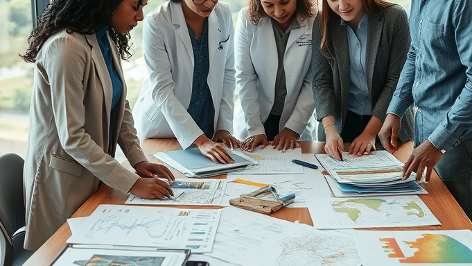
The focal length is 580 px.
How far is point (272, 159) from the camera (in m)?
2.16
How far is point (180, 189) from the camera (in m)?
1.83
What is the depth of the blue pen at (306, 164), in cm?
211.4
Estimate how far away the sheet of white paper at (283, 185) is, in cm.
190.7
